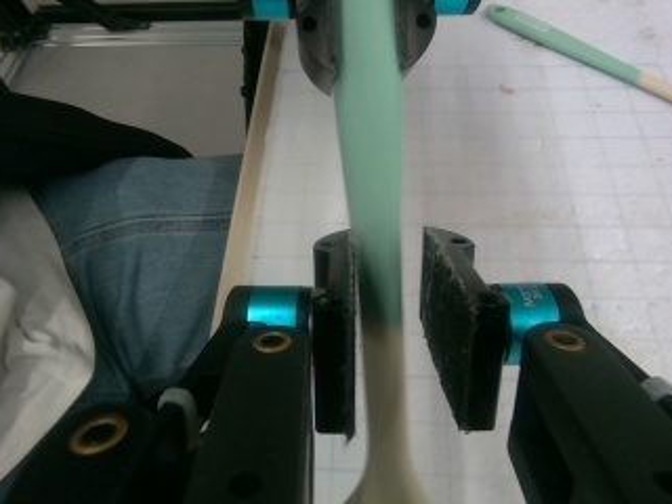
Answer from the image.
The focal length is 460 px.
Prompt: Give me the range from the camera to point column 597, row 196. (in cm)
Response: 23.9 centimeters

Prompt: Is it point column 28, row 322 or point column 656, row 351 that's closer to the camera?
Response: point column 656, row 351

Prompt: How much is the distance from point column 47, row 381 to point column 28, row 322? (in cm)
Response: 4.0 centimeters

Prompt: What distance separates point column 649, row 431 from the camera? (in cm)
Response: 4.8 centimeters

